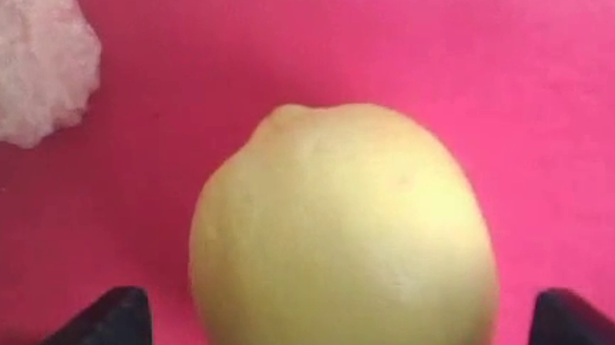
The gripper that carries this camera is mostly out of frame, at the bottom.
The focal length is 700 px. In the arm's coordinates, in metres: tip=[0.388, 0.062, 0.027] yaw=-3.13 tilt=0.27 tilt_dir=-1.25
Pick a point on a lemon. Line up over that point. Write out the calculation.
Lemon: at (341, 257)
Where the gripper would land: (347, 339)
Error right in the picture ≈ -0.001 m
Error up in the picture ≈ 0.017 m
Picture right, in the arm's axes = (cos(yaw), sin(yaw)) = (cos(-3.13), sin(-3.13)) = (-1.000, -0.012)
Picture up, in the arm's axes = (-sin(yaw), cos(yaw)) = (0.012, -1.000)
Move = error right × picture right + error up × picture up = -0.001 × (-1.000, -0.012) + 0.017 × (0.012, -1.000) = (0.001, -0.017) m
Goal = tip + move = (0.388, 0.062) + (0.001, -0.017) = (0.389, 0.045) m
Length of the move = √(0.001² + (-0.017)²) = 0.017 m
Lined up to begin with (within 0.02 m)? 0.017 < 0.02, so yes
